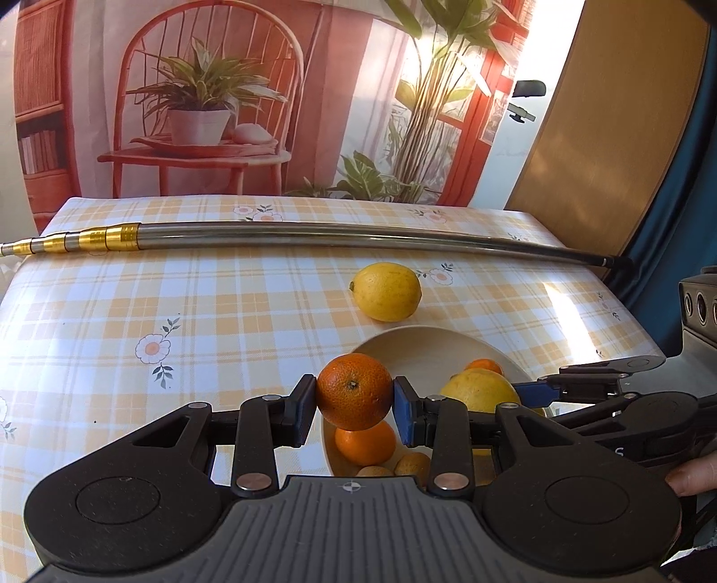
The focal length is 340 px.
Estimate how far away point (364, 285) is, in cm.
29.4
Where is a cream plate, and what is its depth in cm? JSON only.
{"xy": [403, 345], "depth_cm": 27.6}
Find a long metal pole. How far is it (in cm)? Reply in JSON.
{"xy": [313, 235], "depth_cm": 36.6}
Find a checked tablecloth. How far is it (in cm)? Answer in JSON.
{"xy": [134, 314], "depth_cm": 25.5}
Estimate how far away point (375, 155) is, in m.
0.741
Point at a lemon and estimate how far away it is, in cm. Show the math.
Position in the image: (386, 291)
Edge pixels: (357, 305), (418, 278)
Size in the image = sqrt((418 - 357)^2 + (305 - 278)^2) = 67 px
Physical size ≈ 5.9 cm
Depth = focal length * physical size / size in the image = 340 * 5.9 / 67 = 29.9 cm
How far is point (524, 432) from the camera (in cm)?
8.2
